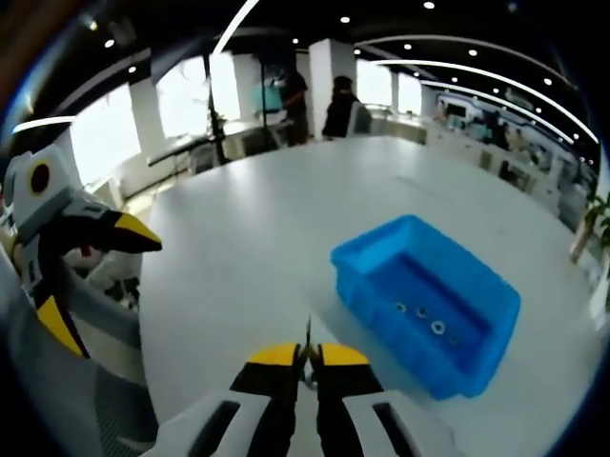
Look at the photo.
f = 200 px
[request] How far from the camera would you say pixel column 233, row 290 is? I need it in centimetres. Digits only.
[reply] 21.3
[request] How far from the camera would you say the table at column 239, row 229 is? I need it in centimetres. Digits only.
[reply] 30.7
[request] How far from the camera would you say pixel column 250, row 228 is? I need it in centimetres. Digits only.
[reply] 30.7
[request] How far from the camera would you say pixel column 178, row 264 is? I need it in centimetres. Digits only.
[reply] 25.2
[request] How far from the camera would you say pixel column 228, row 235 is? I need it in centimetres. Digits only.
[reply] 29.7
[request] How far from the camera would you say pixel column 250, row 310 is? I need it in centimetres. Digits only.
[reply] 19.2
